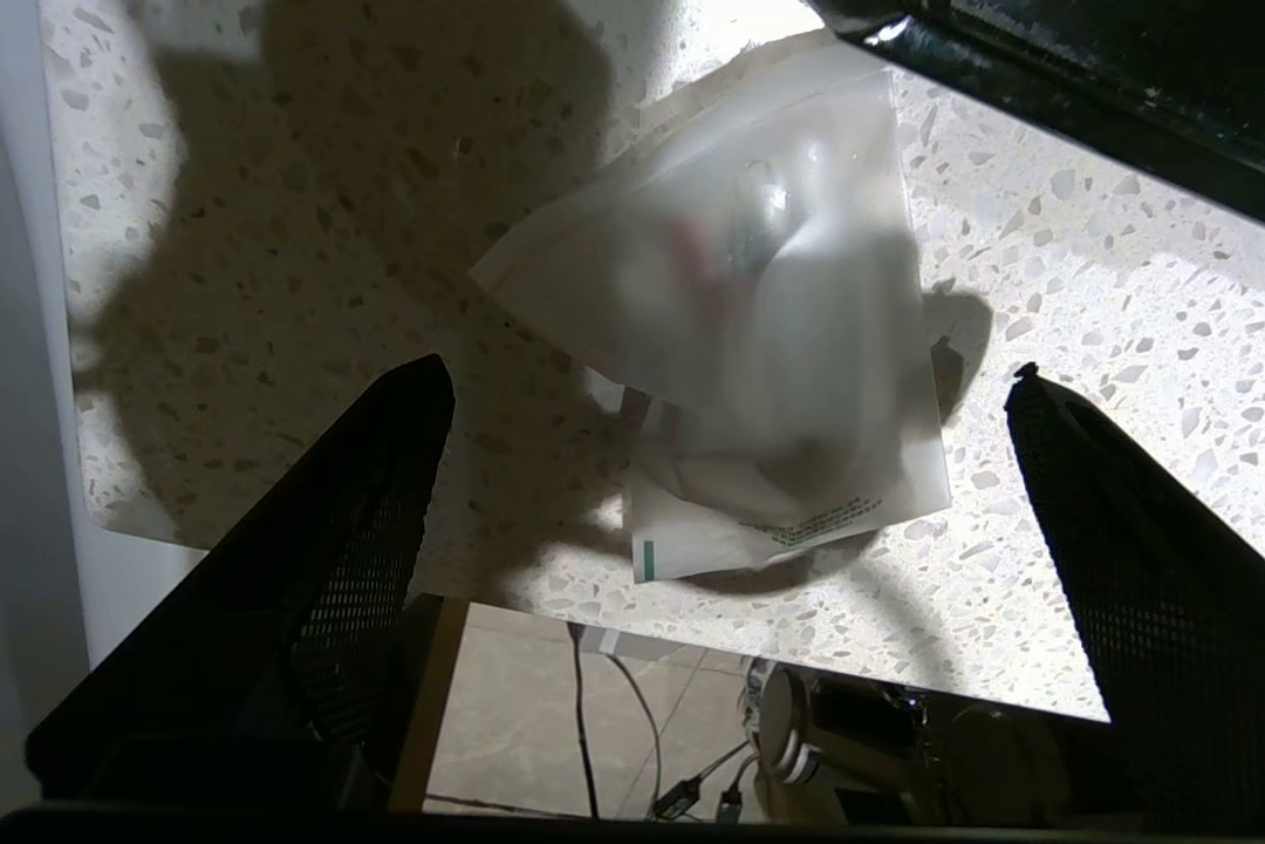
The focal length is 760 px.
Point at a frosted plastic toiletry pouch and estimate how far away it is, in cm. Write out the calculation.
Position in the image: (757, 351)
Edge pixels: (657, 102), (802, 551)
Size in pixels = √((802 - 657)² + (551 - 102)²) = 472 px
Actual size ≈ 8.3 cm
Depth = focal length × actual size / size in pixels = 760 × 8.3 / 472 = 13.4 cm
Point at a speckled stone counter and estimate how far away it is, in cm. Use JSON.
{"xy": [1150, 305], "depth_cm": 13.9}
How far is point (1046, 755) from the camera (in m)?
0.426
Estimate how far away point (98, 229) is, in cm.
12.1
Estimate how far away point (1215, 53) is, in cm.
11.0
